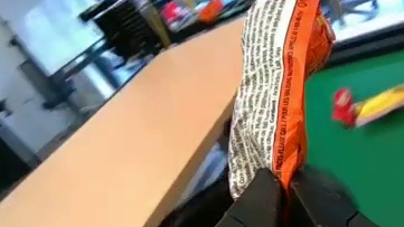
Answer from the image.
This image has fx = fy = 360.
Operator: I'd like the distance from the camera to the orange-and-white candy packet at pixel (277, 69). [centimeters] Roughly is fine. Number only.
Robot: 11
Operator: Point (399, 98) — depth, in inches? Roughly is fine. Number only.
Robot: 17
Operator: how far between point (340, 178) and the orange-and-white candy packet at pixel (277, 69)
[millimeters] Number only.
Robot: 346
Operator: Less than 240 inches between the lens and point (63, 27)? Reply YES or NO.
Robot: YES
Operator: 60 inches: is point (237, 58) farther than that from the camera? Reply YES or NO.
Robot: NO
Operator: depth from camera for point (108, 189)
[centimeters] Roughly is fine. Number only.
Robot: 72
